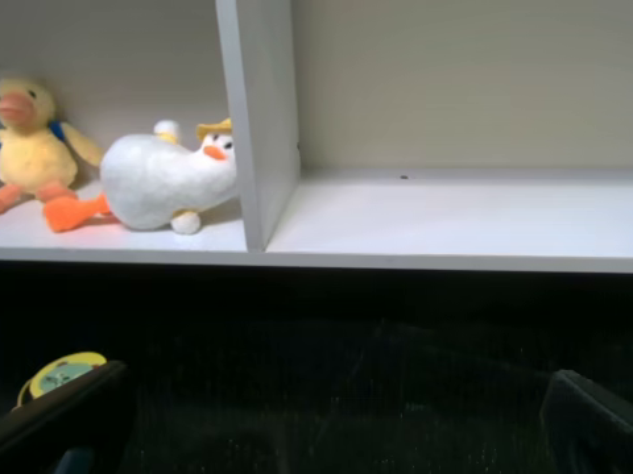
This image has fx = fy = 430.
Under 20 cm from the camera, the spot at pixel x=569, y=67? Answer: no
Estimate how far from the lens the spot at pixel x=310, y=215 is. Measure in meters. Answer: Estimated at 0.377 m.
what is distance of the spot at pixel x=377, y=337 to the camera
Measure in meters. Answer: 0.361 m.
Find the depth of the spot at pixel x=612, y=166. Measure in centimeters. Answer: Close to 44.5 cm.
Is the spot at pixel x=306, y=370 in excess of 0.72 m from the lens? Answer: no
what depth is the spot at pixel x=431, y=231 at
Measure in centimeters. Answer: Looks like 33.4 cm.
